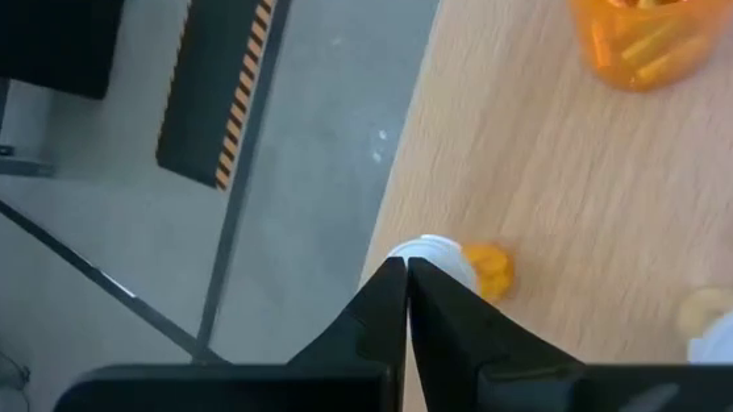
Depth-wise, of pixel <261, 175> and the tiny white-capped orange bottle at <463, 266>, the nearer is the tiny white-capped orange bottle at <463, 266>.
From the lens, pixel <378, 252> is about 0.19 m away.
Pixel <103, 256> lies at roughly 2.01 m from the camera.
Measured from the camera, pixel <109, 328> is 1.96 m away.
